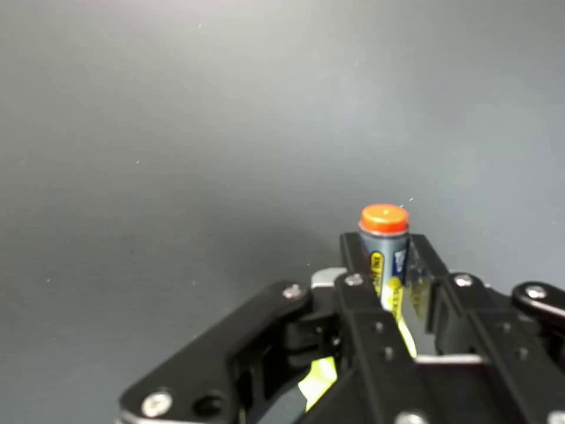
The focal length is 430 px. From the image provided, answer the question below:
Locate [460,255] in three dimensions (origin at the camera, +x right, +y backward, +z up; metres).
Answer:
(0.158, -0.375, -0.039)

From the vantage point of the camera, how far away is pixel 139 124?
0.401 meters

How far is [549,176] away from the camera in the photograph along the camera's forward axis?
0.358 m

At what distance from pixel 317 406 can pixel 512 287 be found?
35.0 cm

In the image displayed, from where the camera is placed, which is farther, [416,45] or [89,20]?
[89,20]

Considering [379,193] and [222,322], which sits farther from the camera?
[379,193]

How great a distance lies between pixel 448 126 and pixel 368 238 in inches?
9.68

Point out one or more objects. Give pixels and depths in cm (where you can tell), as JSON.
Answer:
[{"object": "mug", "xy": [318, 381]}, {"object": "marker", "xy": [384, 247], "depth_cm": 15.9}]

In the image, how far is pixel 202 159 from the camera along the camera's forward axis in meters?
0.396

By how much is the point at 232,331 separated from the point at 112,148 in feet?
1.136

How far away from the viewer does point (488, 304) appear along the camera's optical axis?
11.1 centimetres

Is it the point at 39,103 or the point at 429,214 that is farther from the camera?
the point at 39,103

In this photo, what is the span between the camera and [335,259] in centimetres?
39.0

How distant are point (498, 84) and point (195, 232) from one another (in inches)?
11.64

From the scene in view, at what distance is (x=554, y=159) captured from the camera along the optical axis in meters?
0.356

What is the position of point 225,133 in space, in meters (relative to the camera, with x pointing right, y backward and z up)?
(-0.051, -0.391, 0.070)

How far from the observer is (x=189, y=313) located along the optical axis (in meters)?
0.414

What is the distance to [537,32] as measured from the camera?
0.346m
